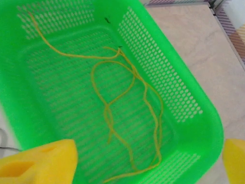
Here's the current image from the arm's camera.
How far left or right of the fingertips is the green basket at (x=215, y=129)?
108 mm right, approximately.
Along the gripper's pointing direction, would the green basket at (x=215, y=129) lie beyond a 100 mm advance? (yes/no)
yes
